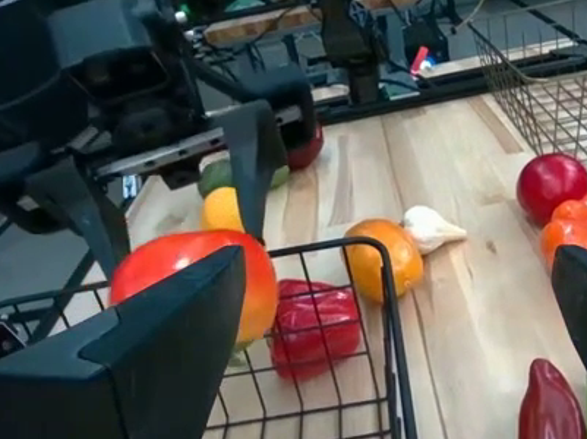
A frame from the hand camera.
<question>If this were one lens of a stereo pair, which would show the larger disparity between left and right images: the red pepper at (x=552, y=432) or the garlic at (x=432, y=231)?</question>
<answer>The red pepper.</answer>
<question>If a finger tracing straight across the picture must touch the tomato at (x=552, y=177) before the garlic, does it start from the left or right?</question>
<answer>Right.</answer>
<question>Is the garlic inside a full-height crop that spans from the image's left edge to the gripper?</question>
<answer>No.</answer>
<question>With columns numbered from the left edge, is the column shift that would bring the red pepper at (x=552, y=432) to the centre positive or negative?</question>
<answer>Negative.</answer>
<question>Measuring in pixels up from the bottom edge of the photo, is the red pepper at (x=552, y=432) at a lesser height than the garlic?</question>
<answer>Yes.</answer>
